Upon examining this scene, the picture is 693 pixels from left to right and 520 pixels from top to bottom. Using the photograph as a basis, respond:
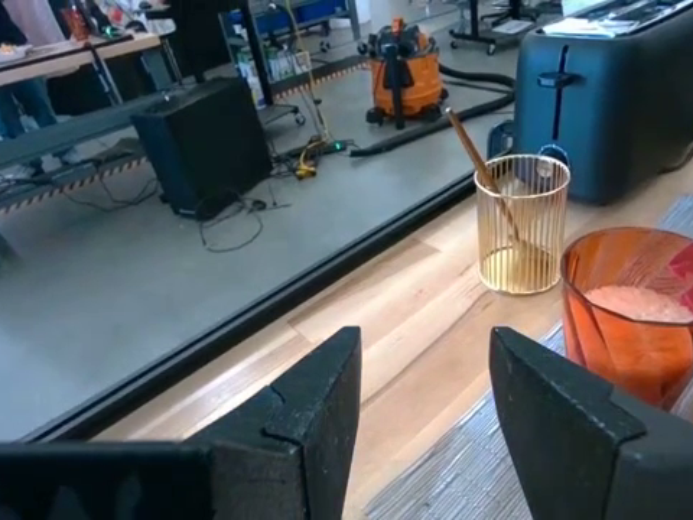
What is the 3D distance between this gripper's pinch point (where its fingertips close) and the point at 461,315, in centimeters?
30.9

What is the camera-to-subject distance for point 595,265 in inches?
11.26

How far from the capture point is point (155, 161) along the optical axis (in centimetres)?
255.0

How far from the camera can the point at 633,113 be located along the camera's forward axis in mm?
439

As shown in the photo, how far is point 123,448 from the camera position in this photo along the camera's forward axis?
3.6 centimetres

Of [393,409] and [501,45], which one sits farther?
[501,45]

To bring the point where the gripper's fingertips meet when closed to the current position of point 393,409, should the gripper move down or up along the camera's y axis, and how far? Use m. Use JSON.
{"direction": "down", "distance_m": 0.089}

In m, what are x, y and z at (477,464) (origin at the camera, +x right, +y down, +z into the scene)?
(0.083, 0.129, 0.288)

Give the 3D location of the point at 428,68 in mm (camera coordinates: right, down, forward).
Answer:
(577, -1347, 3270)

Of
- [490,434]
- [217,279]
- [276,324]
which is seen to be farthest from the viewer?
[217,279]

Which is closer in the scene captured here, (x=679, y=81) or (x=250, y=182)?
(x=679, y=81)

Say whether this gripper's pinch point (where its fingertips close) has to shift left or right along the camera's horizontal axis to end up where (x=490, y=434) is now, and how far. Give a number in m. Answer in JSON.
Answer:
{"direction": "right", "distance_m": 0.077}

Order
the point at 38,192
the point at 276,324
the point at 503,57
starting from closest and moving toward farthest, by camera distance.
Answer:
the point at 276,324 < the point at 38,192 < the point at 503,57

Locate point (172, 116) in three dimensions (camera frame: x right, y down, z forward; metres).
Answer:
(-0.841, -0.698, 2.350)

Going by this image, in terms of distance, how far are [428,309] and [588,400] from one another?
14.01 inches

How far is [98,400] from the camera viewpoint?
390 millimetres

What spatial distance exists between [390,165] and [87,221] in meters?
1.853

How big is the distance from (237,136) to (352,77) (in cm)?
230.0

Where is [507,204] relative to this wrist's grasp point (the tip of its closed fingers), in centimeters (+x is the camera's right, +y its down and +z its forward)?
(11.4, -6.6, 26.8)

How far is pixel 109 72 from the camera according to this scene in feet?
8.327

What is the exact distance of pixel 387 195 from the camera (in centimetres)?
252.2

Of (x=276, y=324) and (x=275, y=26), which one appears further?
(x=275, y=26)

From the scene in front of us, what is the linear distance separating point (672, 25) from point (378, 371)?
43.9cm

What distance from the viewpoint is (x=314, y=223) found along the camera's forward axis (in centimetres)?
241.5

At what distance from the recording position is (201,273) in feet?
7.273

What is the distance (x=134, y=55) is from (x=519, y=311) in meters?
2.885

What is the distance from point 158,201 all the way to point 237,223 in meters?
0.736
